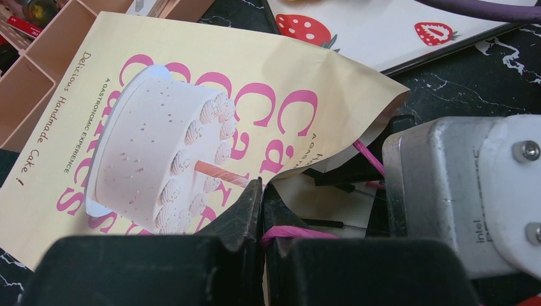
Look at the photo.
Of the surface at [231, 151] and the surface at [97, 58], which one is farther from the camera?
the surface at [97, 58]
Of the surface at [78, 43] and the surface at [191, 29], which one is farther from the camera?
the surface at [78, 43]
Of the surface at [170, 28] and the surface at [532, 176], which one is farther from the camera?
the surface at [170, 28]
For this image, determine the depth of the surface at [205, 20].
about 35.7 centimeters
